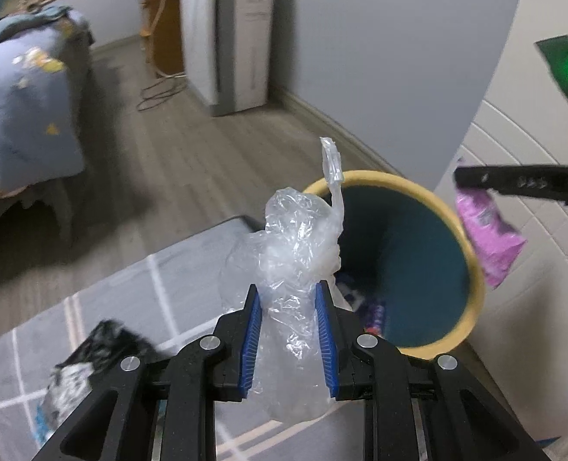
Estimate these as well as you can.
(1) Point to the trash bin, then give the depth in cm. Write unknown for anything that's not in the picture.
Solution: [475, 287], 25.7 cm
(2) Can you measure point [187, 211] to point [428, 314], in cm?
Solution: My estimate is 56.7 cm.
(3) Which lies at a shorter distance from the camera: the black crumpled bag or point [346, 10]? Write unknown for anything that's not in the picture.
Solution: Closer: the black crumpled bag
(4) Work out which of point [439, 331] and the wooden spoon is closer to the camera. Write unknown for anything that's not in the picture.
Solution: unknown
